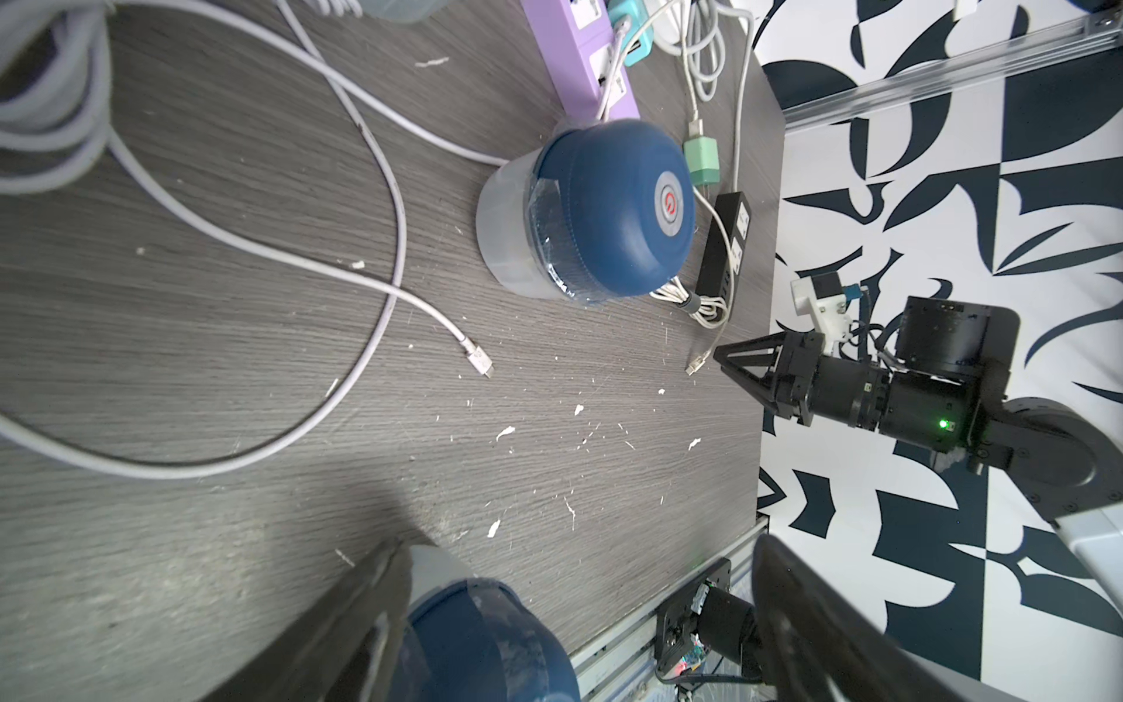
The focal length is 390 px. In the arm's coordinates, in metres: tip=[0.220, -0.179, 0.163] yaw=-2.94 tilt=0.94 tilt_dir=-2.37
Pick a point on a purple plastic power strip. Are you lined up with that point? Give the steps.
Purple plastic power strip: at (571, 25)
Going straight down, the gripper lands at: (343, 445)
Gap right in the picture ≈ 0.126 m
Gap up in the picture ≈ 0.241 m
Picture right, in the arm's axes = (cos(yaw), sin(yaw)) = (cos(-2.94), sin(-2.94)) = (-0.980, -0.200)
Picture up, in the arm's axes = (-sin(yaw), cos(yaw)) = (0.200, -0.980)
Move = gap right · picture right + gap up · picture up = 0.126 · (-0.980, -0.200) + 0.241 · (0.200, -0.980) = (-0.075, -0.261) m
Target = tip + move = (0.220, -0.179) + (-0.075, -0.261) = (0.145, -0.440) m
Length of the move = √((-0.075)² + (-0.261)²) = 0.272 m
Lined up (within 0.02 m)? 0.272 ≥ 0.02, so no
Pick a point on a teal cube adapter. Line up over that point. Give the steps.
Teal cube adapter: at (641, 50)
Going straight down, the gripper lands at: (343, 445)
Gap right in the picture ≈ 0.211 m
Gap up in the picture ≈ 0.267 m
Picture right, in the arm's axes = (cos(yaw), sin(yaw)) = (cos(-2.94), sin(-2.94)) = (-0.980, -0.200)
Picture up, in the arm's axes = (-sin(yaw), cos(yaw)) = (0.200, -0.980)
Move = gap right · picture right + gap up · picture up = 0.211 · (-0.980, -0.200) + 0.267 · (0.200, -0.980) = (-0.153, -0.304) m
Target = tip + move = (0.220, -0.179) + (-0.153, -0.304) = (0.067, -0.483) m
Length of the move = √((-0.153)² + (-0.304)²) = 0.340 m
Lined up to begin with (within 0.02 m)? 0.340 ≥ 0.02, so no
